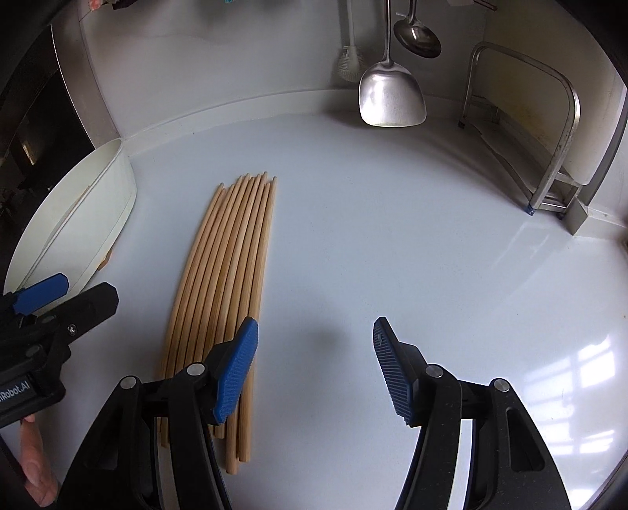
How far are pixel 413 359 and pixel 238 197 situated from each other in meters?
0.208

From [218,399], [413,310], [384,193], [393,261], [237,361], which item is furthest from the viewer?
[384,193]

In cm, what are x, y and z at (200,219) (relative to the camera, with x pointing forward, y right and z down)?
(21.8, -11.3, -4.7)

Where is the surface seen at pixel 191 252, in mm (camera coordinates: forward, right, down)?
(189, -106, -12)

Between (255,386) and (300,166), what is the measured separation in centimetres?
21.9

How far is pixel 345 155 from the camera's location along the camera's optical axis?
0.840 feet

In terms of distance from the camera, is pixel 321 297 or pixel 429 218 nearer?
pixel 321 297

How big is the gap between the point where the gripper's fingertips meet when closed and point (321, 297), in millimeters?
36

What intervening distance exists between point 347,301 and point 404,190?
0.130 metres

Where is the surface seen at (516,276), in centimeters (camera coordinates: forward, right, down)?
(15.3, 17.2, 0.8)

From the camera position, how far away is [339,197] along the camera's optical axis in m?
0.215

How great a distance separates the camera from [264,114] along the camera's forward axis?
34.5 cm

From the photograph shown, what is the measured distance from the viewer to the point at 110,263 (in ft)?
0.657

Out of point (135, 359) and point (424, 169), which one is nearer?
point (135, 359)

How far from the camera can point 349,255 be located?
17.9 cm

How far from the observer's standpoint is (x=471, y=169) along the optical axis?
23.6 cm

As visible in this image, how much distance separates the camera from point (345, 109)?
33.4 cm

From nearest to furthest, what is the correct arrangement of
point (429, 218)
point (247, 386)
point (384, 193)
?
point (247, 386) → point (429, 218) → point (384, 193)

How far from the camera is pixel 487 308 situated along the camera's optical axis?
0.143 meters

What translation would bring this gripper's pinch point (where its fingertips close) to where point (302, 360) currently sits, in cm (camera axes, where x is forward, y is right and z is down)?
(0.9, -0.9, 2.0)

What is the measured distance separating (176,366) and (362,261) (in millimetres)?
152

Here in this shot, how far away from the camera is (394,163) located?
24.2 centimetres

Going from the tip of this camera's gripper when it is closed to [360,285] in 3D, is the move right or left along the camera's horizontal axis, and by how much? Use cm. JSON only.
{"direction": "right", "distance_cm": 3.0}

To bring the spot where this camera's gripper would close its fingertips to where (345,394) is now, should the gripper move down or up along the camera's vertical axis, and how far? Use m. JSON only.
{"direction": "down", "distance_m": 0.037}

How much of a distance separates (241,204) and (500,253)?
242 millimetres

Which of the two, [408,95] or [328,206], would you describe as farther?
[408,95]

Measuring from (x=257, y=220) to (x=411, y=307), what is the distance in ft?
0.464
